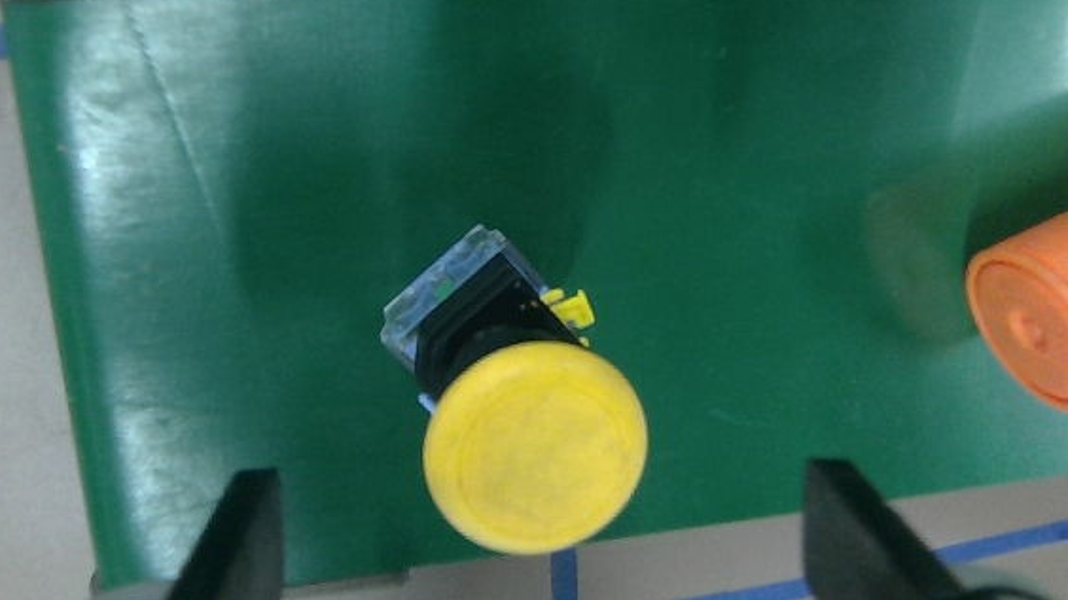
Determine whether the yellow button is narrower than 0.8 in. No
What depth would a depth sensor at the camera report for the yellow button? Answer in inches. Round it. Leave out the unit. 6
